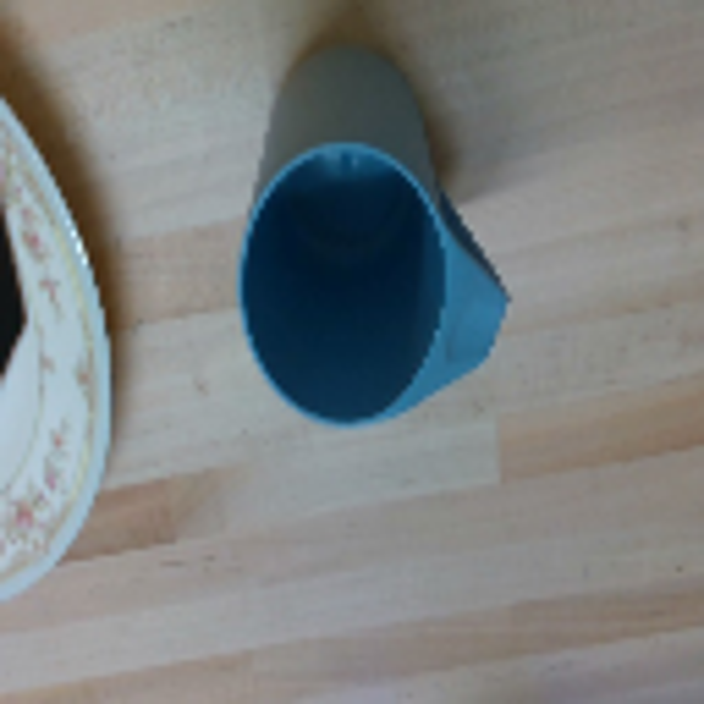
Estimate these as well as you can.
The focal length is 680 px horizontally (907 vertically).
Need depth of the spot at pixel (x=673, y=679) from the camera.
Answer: Approx. 44.0 cm.
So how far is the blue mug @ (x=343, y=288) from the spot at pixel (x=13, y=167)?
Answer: Approx. 15.7 cm.
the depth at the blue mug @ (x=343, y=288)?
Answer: Approx. 32.1 cm.
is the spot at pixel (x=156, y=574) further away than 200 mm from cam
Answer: Yes.
